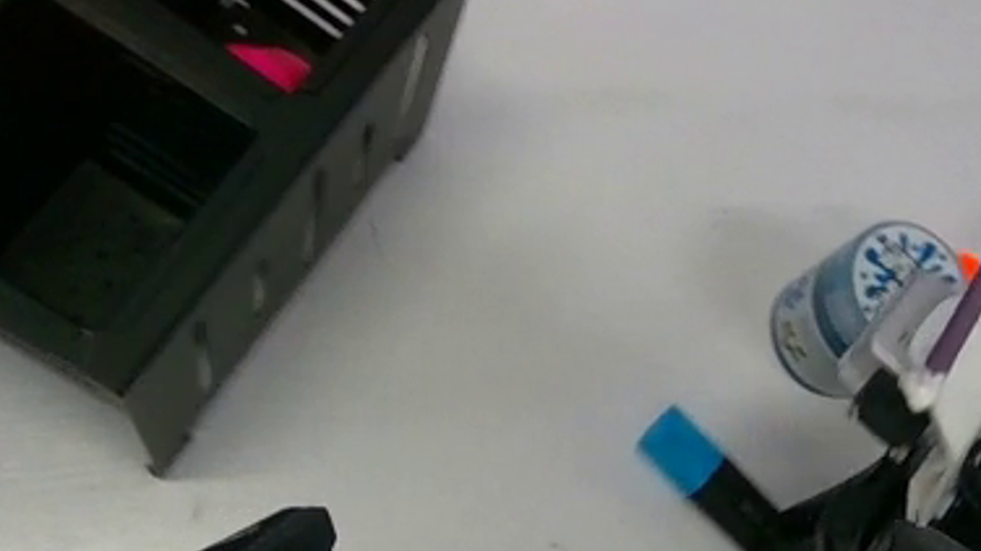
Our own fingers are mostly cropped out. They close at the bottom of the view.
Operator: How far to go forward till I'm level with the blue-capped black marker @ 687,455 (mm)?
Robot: In the pointing direction, the distance still to close between the jaws and the blue-capped black marker @ 687,455 is 196 millimetres.
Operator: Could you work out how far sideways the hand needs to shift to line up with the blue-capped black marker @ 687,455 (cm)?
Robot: To line the gripper up with the blue-capped black marker @ 687,455, it needs to move 2.3 centimetres to the right.
